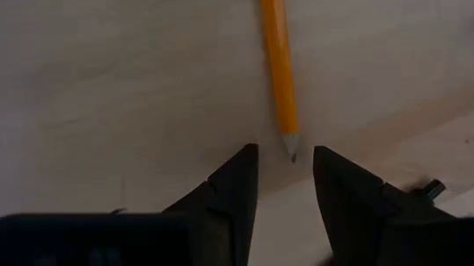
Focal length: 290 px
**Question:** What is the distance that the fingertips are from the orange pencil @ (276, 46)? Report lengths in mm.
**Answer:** About 44mm from the orange pencil @ (276, 46).

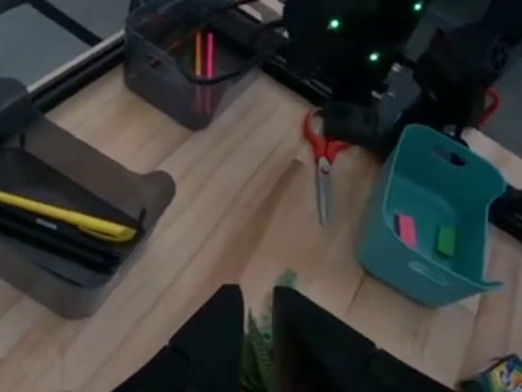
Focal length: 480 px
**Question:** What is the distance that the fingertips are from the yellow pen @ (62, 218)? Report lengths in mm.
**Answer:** About 369mm from the yellow pen @ (62, 218).

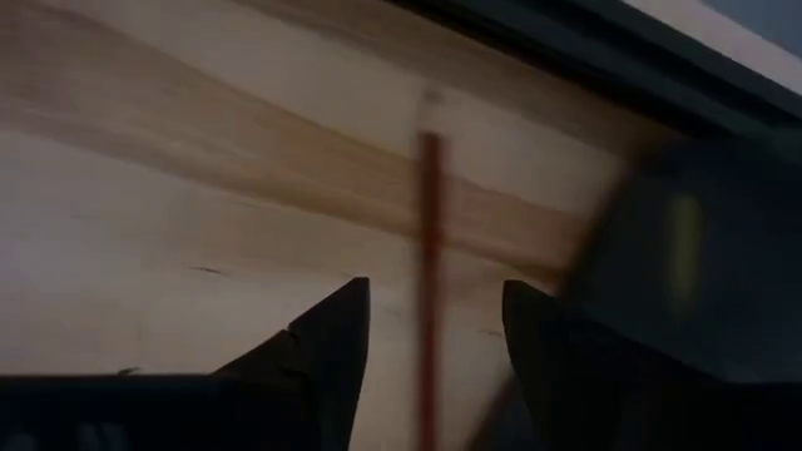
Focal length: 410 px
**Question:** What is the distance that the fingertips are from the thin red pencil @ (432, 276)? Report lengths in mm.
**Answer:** About 33mm from the thin red pencil @ (432, 276).

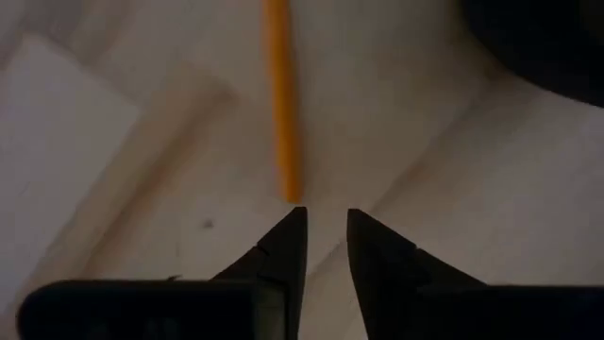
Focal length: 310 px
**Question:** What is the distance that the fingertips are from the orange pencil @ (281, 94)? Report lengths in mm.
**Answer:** About 51mm from the orange pencil @ (281, 94).

